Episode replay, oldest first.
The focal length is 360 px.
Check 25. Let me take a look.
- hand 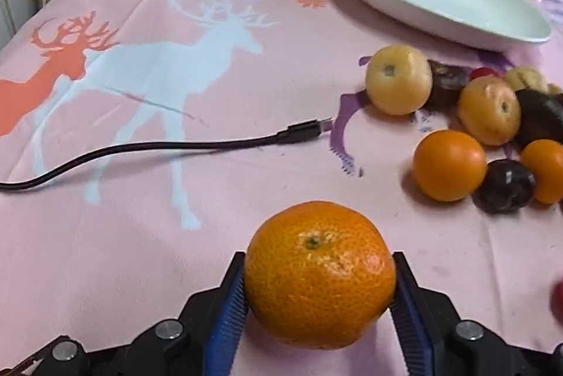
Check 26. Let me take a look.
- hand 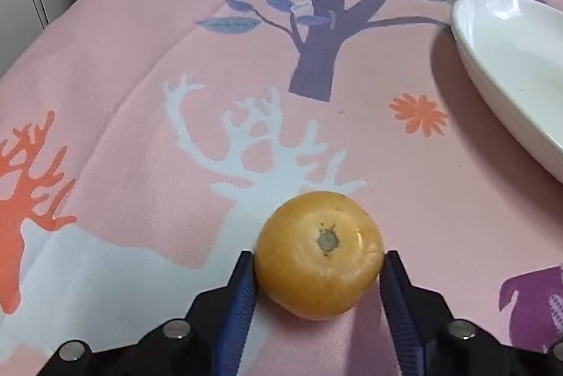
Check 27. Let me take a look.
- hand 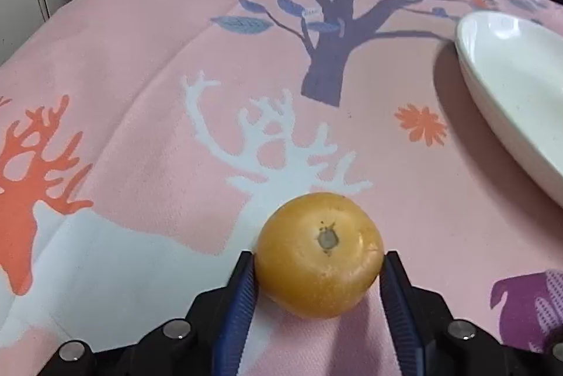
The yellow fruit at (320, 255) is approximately 39 mm in width.
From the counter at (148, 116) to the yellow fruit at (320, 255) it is 117 mm.
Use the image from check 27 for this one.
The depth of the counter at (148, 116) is 164 mm.
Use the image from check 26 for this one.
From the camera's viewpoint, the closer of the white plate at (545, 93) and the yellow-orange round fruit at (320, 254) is the yellow-orange round fruit.
